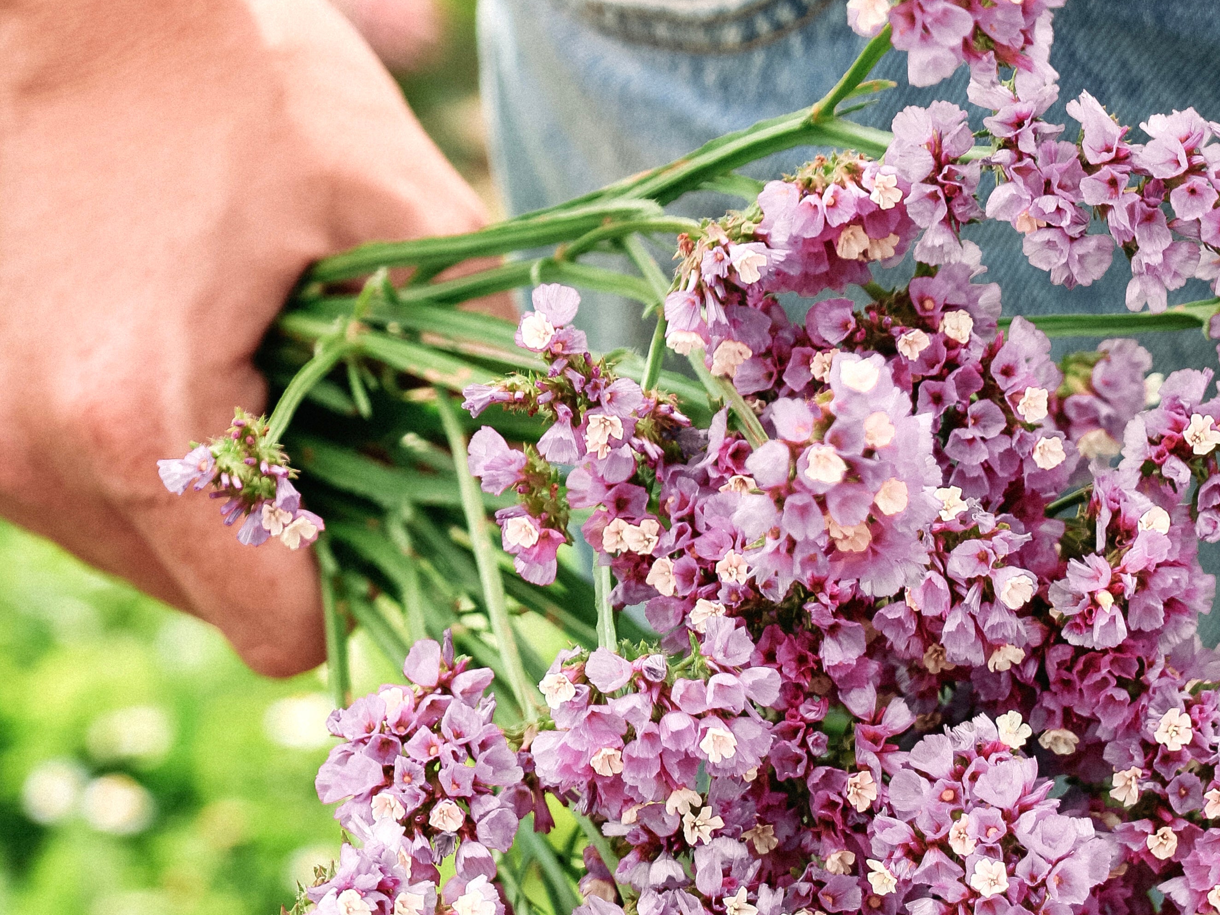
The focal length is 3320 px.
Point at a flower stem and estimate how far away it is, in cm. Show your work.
Position in the image: (484, 558)
Endpoints: (439, 387), (527, 719)
Size in pixels = sqrt((527 - 439)**2 + (719 - 387)**2) = 343 px
Actual size ~ 7.4 cm
Depth = focal length * actual size / size in pixels = 3320 * 7.4 / 343 = 71.6 cm
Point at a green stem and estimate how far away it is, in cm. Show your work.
Position in the image: (603, 200)
Endpoints: (306, 291), (875, 125)
Size in pixels = sqrt((875 - 306)**2 + (291 - 125)**2) = 593 px
Actual size ~ 13.3 cm
Depth = focal length * actual size / size in pixels = 3320 * 13.3 / 593 = 74.5 cm
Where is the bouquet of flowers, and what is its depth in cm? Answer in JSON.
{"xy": [844, 702], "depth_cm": 66.4}
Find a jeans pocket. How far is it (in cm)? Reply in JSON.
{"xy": [663, 9], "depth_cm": 86.4}
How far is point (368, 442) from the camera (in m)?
0.817
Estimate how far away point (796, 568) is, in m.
0.636
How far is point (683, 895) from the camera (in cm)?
66.3
